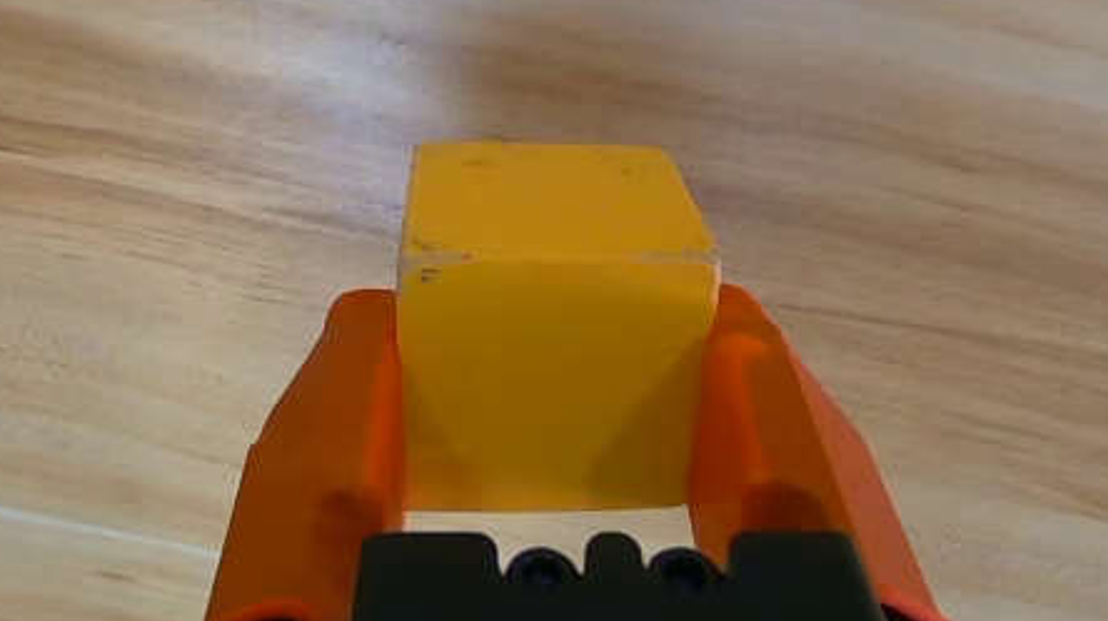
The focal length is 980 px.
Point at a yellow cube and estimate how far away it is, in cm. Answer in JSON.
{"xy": [560, 263], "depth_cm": 11.9}
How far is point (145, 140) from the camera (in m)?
0.20
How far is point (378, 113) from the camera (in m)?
0.20
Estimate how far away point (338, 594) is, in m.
0.09
